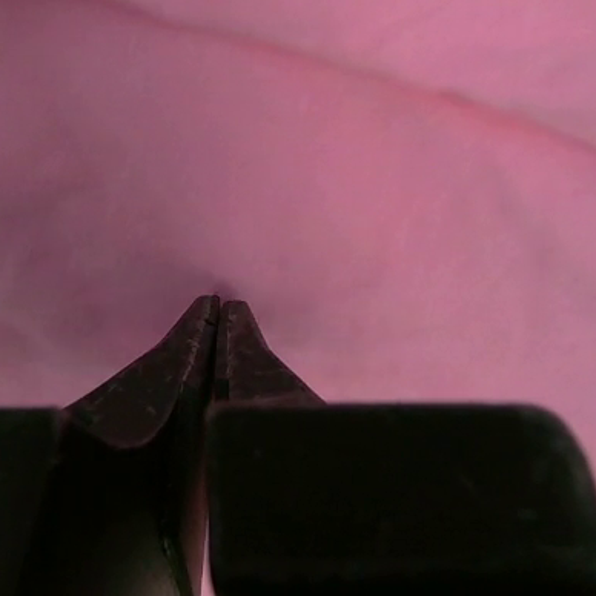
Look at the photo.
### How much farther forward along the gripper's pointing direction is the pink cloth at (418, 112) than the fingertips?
around 0.030 m

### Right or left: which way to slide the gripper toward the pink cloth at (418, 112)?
right

